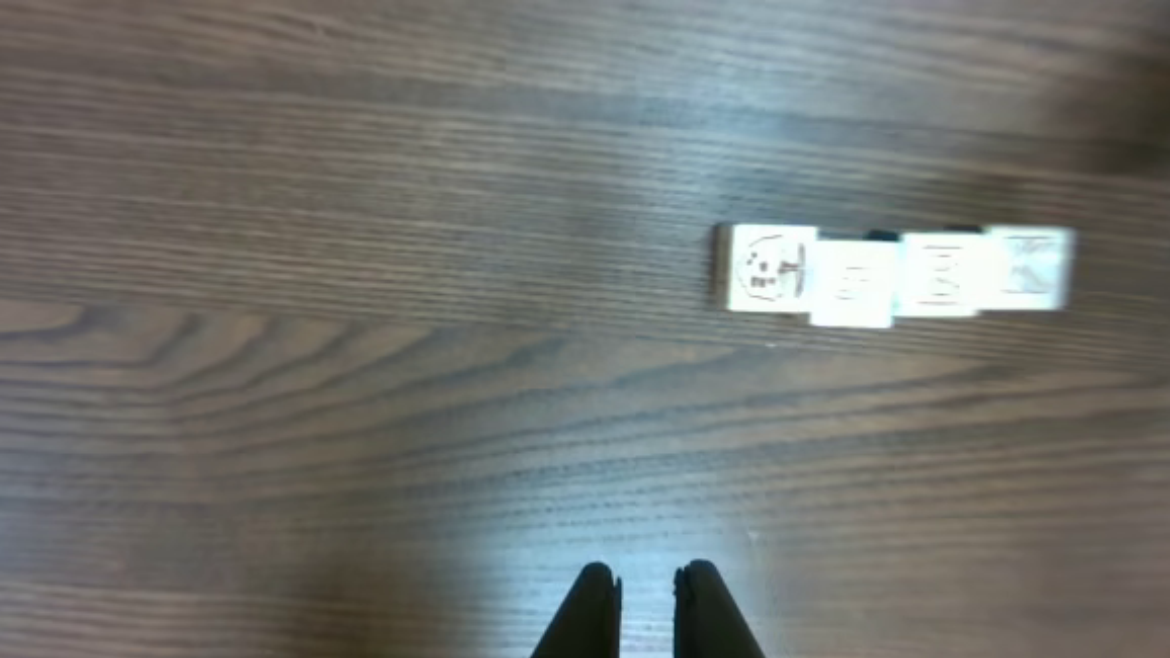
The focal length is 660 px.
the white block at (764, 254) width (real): 3 cm
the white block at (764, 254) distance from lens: 23 cm
